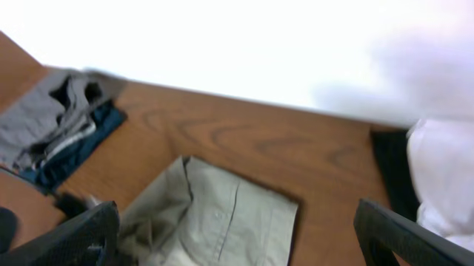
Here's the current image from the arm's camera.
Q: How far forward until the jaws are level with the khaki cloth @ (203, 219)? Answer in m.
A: 0.257 m
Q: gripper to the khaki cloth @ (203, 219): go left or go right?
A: Left
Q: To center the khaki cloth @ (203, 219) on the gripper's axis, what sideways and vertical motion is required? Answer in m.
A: Left 0.059 m, down 0.252 m
